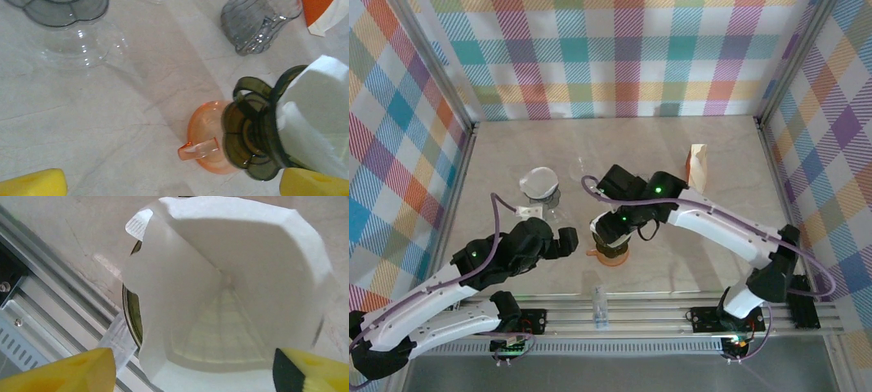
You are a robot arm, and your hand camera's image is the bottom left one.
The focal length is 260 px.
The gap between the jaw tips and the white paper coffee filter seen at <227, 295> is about 10.8 centimeters.
